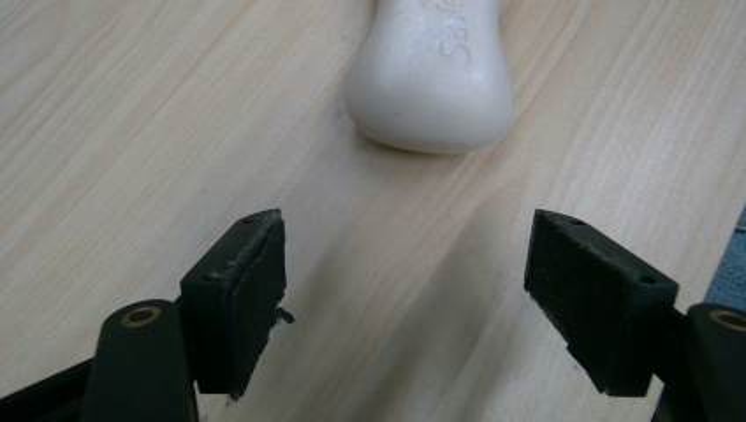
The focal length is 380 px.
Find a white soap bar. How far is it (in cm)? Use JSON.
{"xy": [428, 92], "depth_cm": 10.7}
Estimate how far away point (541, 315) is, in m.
0.122
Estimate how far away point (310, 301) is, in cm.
12.4
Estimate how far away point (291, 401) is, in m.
0.118
